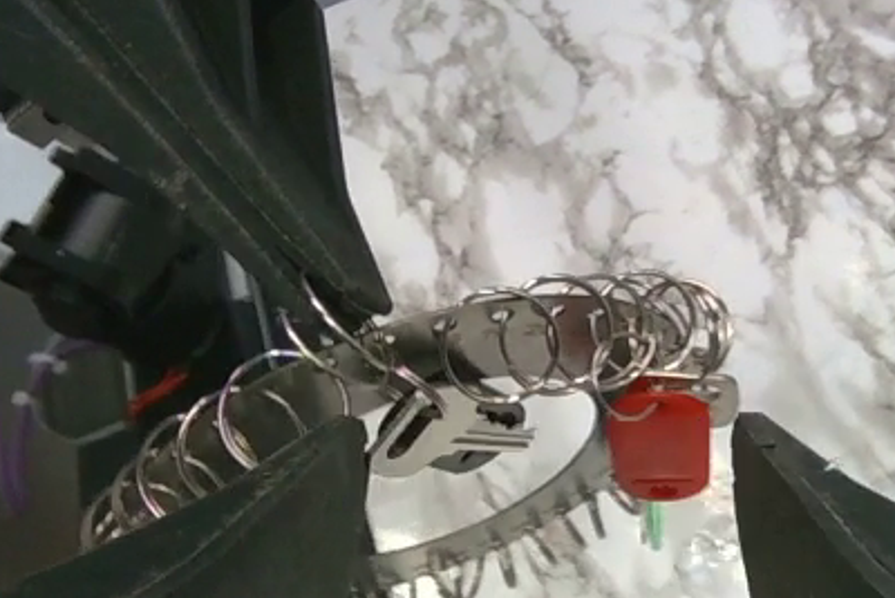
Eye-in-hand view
> Coming at the silver key located at 412,437 from the same side as the red tag located at 661,449: is that the left or right in the camera image?
(A) left (B) right
(B)
> Splitting the picture with one vertical line so the red tag located at 661,449 and the silver key located at 412,437 land on different sides, which side gets the silver key located at 412,437: left or right?
(A) right (B) left
(B)
